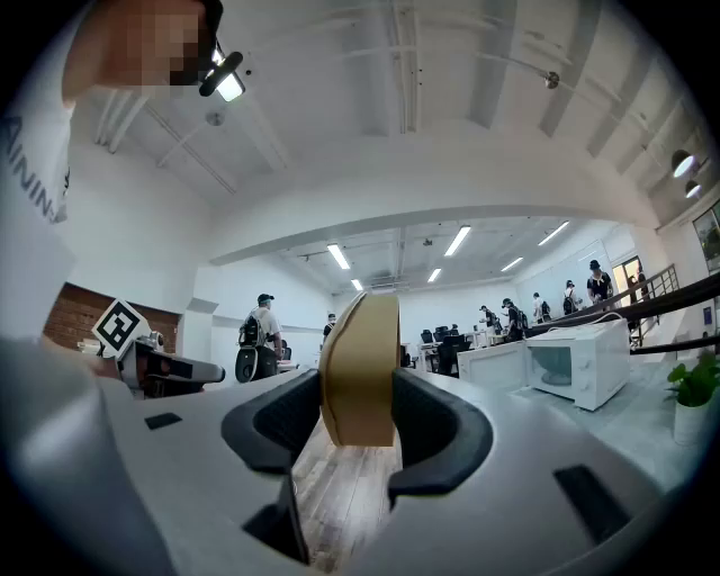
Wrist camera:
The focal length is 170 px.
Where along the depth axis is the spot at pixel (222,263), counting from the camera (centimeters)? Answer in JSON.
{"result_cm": 199.9}

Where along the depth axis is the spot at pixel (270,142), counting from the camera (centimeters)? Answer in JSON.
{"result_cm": 157.5}

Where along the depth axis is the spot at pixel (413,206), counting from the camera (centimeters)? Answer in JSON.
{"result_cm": 146.3}

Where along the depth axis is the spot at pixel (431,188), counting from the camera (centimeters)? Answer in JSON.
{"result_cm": 147.9}

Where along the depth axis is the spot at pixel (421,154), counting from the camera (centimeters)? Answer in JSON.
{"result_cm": 160.4}

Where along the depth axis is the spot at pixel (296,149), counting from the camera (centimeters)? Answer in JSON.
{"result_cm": 192.3}

